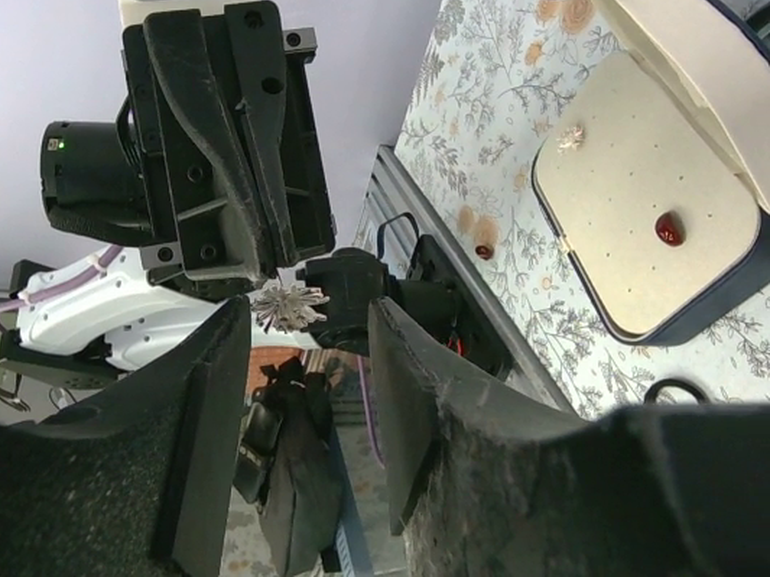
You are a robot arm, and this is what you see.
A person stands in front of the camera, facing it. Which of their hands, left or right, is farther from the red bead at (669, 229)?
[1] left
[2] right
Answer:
2
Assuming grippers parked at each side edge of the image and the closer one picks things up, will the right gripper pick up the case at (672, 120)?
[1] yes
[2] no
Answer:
1
